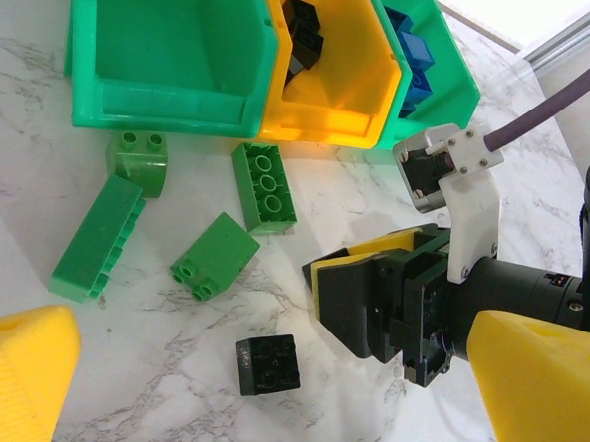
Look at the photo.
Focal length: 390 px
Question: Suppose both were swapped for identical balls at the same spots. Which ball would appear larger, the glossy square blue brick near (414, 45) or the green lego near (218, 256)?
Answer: the green lego

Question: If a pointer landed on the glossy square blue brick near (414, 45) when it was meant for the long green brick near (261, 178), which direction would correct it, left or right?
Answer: left

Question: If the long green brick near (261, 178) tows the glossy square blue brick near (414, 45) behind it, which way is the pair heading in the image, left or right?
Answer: left

